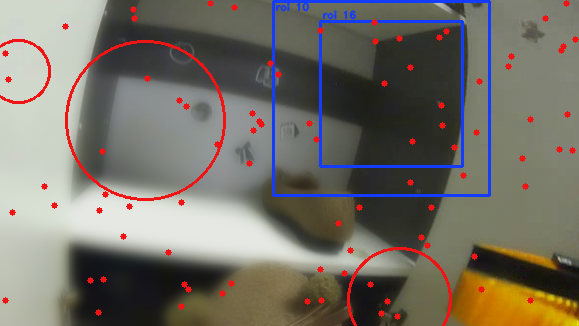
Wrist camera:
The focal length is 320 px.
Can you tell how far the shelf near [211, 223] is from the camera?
Approx. 411mm.
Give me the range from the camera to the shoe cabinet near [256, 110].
Approx. 582mm.
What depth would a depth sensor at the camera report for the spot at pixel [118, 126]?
Approx. 501mm.
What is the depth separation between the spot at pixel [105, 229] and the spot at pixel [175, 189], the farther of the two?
Approx. 238mm.
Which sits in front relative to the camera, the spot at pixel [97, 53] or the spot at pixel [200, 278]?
The spot at pixel [97, 53].
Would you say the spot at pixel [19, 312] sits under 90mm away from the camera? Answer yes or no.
No.
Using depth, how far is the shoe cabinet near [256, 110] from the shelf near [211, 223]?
Approx. 271mm.
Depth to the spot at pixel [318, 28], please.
Approx. 588mm.
